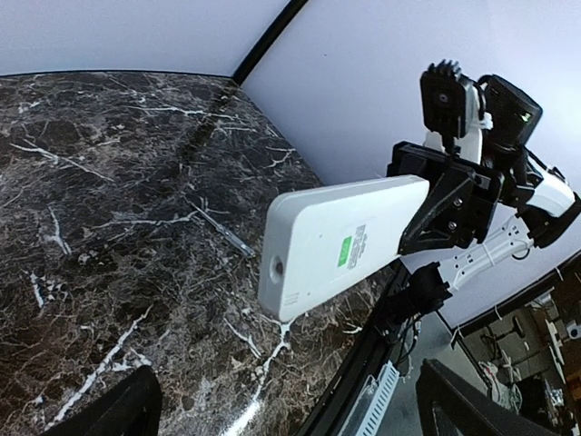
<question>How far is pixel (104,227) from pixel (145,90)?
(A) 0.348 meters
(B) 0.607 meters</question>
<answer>(A) 0.348 meters</answer>
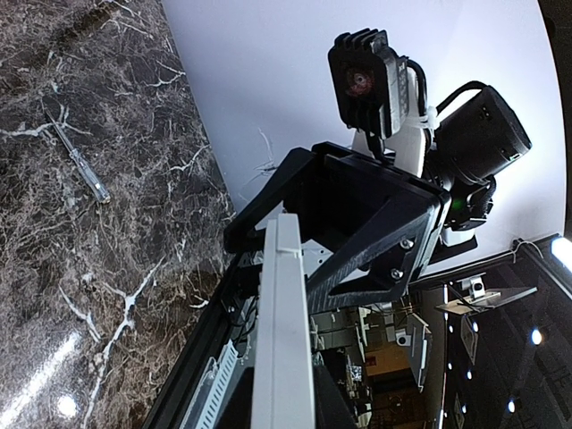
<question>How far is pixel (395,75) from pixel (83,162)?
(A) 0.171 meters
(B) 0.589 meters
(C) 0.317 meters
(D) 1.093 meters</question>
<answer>(C) 0.317 meters</answer>
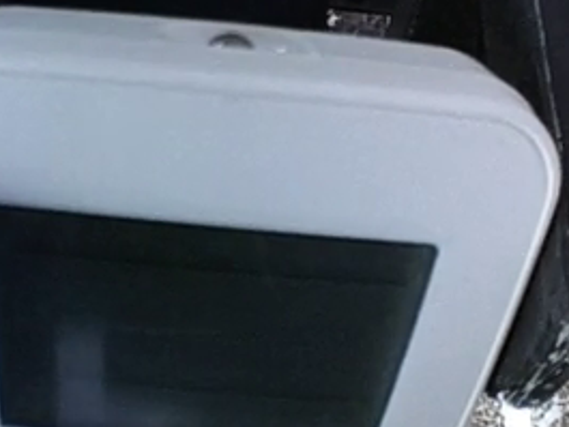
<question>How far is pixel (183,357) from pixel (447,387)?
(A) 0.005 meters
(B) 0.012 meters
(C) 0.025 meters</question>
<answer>(C) 0.025 meters</answer>
